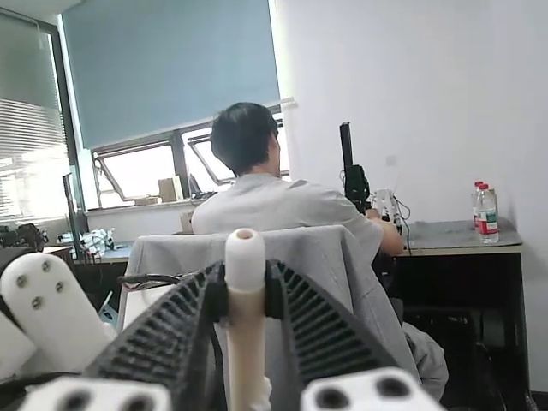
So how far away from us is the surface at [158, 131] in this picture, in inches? I'd estimate 99.0 inches.
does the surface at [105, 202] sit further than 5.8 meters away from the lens no
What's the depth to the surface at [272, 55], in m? It's about 2.022 meters away.
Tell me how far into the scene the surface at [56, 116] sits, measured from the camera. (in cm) Roughly 292.6 centimeters from the viewpoint.
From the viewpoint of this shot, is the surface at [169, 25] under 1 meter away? no
